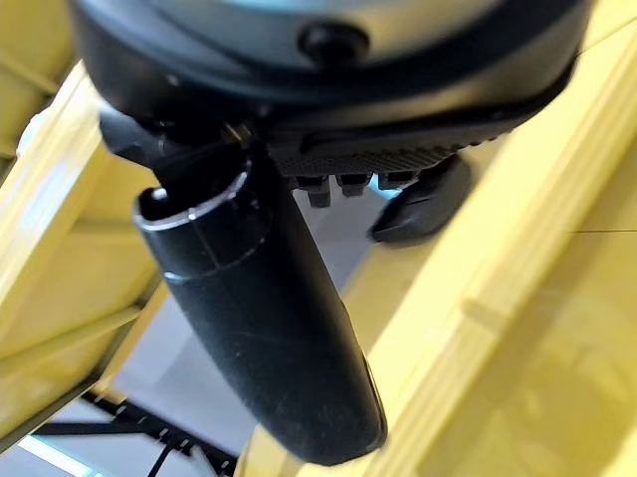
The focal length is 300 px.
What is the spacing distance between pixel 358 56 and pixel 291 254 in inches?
1.54

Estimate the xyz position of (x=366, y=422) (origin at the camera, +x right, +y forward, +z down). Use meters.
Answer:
(0.014, 0.085, 0.050)

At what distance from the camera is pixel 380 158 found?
0.073 meters

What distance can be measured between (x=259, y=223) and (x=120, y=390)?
2.817ft

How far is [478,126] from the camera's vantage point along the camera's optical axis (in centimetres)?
5.9

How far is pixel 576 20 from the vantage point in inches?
1.96

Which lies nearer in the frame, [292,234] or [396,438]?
[292,234]

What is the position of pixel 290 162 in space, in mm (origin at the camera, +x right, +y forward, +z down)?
(-7, 73, -20)

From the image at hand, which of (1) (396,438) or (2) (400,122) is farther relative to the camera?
(1) (396,438)

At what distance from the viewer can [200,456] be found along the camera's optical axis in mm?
703

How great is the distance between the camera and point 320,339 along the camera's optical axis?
0.072 meters

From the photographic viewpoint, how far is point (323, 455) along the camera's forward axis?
8.5cm

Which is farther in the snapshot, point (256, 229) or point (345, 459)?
point (345, 459)

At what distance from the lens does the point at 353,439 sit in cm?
8.5

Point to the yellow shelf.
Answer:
(517,268)

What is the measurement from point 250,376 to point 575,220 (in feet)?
1.114

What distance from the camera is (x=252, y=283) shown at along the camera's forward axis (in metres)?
0.064

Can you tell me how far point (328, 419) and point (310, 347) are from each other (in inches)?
0.95
